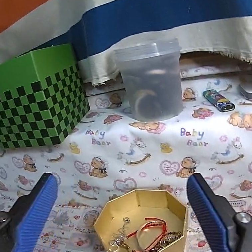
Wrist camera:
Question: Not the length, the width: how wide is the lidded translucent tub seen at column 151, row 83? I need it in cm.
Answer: It's about 7.8 centimetres across.

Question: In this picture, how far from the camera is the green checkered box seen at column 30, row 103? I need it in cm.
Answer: I'd say 25.4 centimetres.

